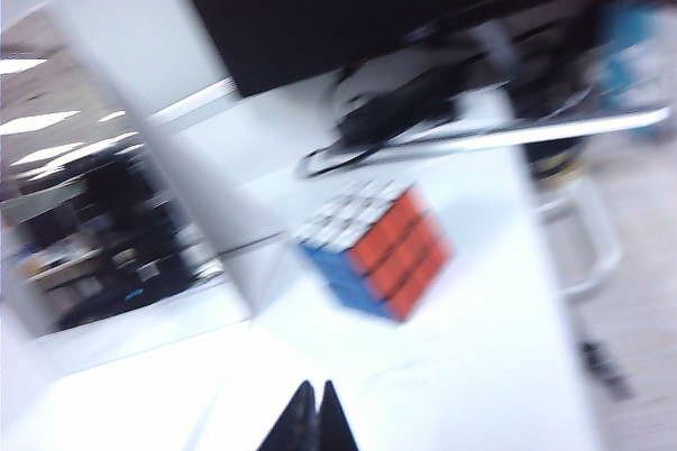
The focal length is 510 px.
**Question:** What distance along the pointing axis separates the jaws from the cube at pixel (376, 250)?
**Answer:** Something like 5.7 inches.

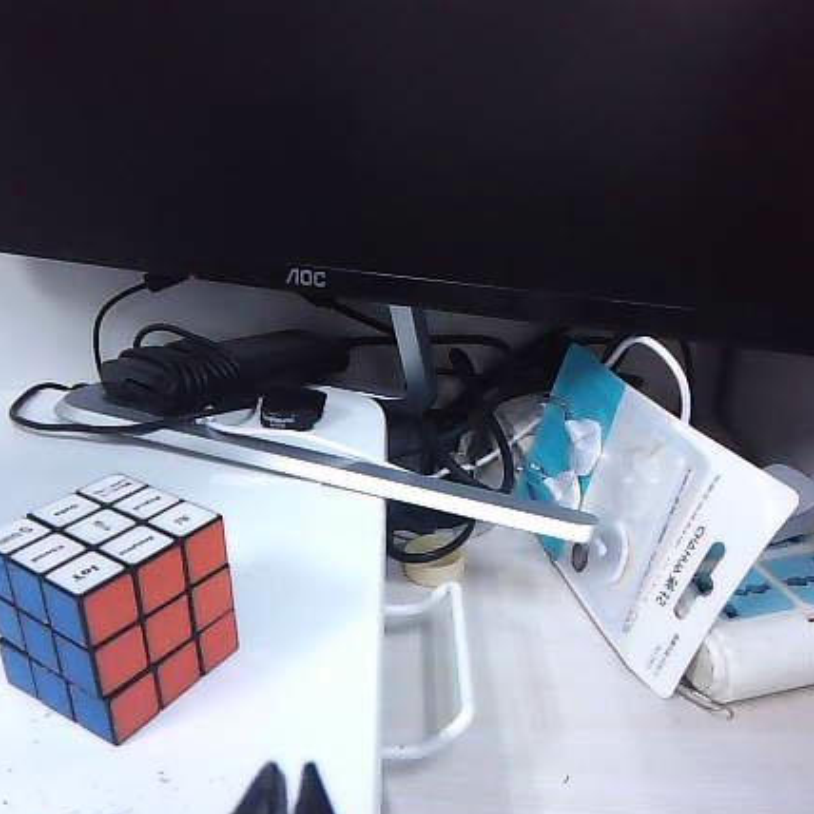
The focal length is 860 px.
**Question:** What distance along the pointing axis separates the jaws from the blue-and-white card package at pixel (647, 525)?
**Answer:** Something like 10.0 inches.

